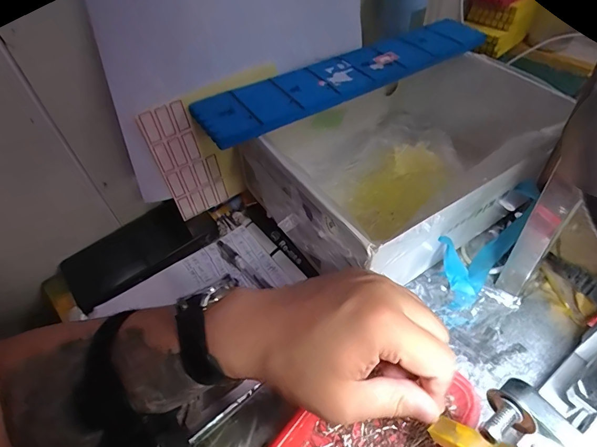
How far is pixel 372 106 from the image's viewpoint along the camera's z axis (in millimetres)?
497

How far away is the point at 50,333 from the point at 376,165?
34.5 centimetres

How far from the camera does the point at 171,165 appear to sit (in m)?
0.388

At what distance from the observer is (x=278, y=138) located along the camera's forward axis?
418 mm

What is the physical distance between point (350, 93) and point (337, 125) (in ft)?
0.316

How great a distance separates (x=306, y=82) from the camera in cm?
38.2

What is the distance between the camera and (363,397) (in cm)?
21.4

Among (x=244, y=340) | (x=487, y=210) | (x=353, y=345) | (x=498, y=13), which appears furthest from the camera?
(x=498, y=13)

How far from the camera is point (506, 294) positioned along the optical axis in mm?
359

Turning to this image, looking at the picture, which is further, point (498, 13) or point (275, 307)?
point (498, 13)

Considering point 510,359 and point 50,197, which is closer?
point 510,359

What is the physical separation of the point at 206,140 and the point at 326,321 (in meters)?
0.251

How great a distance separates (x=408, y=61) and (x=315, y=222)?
239mm

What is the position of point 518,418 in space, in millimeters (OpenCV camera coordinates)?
(104, 93, 179)

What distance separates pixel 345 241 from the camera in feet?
0.917

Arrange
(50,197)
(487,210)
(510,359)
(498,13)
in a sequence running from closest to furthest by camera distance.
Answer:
(510,359)
(487,210)
(50,197)
(498,13)

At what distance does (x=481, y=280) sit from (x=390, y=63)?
246 millimetres

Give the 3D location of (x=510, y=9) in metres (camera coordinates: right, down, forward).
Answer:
(0.351, -0.355, 0.624)

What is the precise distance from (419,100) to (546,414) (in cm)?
54.0

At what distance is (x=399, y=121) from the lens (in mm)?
484

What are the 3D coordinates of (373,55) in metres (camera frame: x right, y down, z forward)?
(0.083, -0.187, 0.420)

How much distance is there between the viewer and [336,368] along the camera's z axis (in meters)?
0.210

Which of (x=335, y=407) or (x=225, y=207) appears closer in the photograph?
(x=335, y=407)
